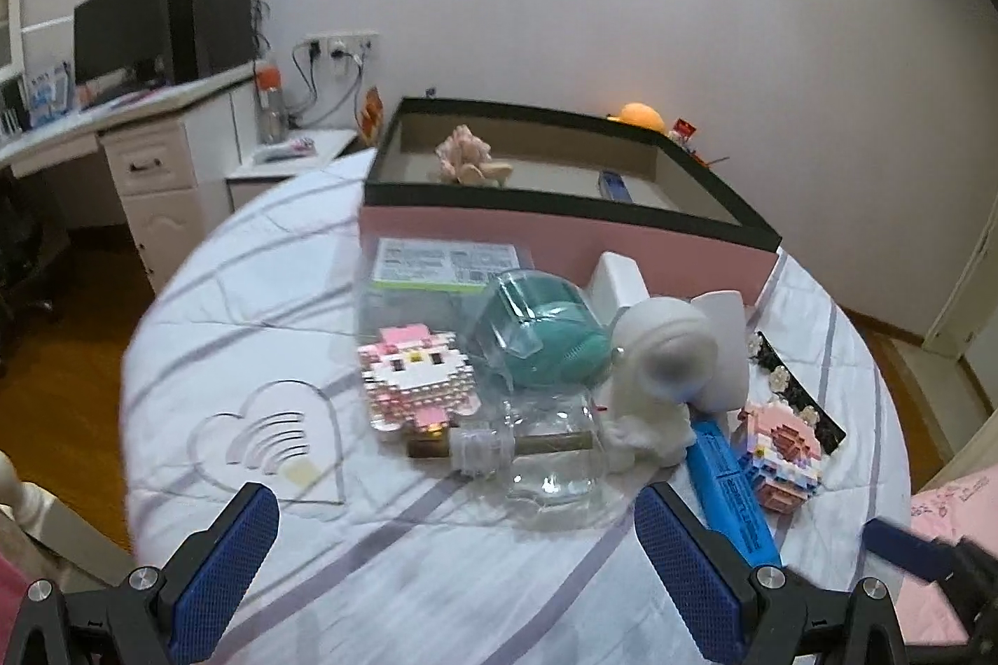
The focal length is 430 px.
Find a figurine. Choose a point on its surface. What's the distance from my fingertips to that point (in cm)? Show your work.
Where the fingertips would meet: at (451, 474), depth ~ 13.1 cm
Figurine: at (418, 382), depth ~ 16.4 cm
Forward = object depth - fingertip depth = 16.4 - 13.1 = 3.3 cm
Right of the fingertips ~ -1.3 cm
Down from the fingertips ~ -2.7 cm
Total distance = sqrt(forward**2 + right**2 + down**2) = sqrt(3.3**2 + (-1.3)**2 + (-2.7)**2) = 4.5 cm
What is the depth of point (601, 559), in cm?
14.0
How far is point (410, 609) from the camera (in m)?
0.124
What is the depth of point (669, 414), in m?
0.159
